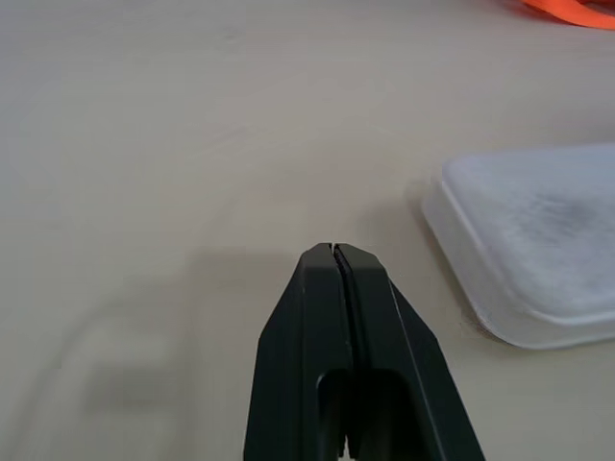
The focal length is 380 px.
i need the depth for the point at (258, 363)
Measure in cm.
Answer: 6.2 centimetres, roughly.
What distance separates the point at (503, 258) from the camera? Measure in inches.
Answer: Approximately 4.8 inches.
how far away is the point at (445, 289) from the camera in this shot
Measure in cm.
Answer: I'd estimate 14.5 centimetres.
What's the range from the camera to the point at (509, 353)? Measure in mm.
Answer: 128 millimetres.
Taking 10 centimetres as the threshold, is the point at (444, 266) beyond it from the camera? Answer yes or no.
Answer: yes
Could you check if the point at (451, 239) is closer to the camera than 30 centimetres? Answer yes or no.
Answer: yes
